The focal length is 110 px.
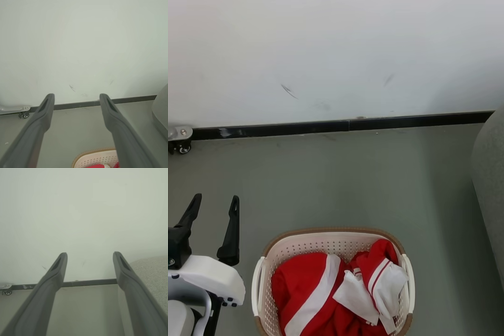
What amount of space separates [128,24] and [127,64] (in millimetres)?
221

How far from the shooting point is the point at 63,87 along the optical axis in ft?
2.35

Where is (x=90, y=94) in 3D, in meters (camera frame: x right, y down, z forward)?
(0.044, 0.073, 0.782)

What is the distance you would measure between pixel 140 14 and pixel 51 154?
82.1 cm

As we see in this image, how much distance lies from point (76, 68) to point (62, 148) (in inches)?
17.44

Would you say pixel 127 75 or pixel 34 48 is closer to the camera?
pixel 34 48

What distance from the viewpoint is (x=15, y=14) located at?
0.49 meters

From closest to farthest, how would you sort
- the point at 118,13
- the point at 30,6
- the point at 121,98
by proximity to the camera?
the point at 30,6 → the point at 118,13 → the point at 121,98

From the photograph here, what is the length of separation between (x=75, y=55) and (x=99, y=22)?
20.0cm

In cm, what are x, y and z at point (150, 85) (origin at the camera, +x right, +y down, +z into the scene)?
(48.3, 1.2, 82.7)

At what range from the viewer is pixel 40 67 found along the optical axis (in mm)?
623

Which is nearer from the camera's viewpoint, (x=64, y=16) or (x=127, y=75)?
(x=64, y=16)

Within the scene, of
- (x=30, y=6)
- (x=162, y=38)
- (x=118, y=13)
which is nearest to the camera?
(x=30, y=6)

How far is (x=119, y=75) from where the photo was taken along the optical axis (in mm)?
739

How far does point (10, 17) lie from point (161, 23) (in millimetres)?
747

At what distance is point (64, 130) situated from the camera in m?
0.65

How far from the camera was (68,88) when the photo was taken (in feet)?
2.38

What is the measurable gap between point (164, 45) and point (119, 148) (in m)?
0.80

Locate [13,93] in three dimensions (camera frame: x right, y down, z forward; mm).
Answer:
(-436, 57, 672)

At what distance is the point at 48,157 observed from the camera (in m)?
0.52

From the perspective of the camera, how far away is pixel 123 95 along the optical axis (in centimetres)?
83.4

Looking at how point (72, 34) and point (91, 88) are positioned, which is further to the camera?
point (91, 88)

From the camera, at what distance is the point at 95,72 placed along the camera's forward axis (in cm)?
69.7
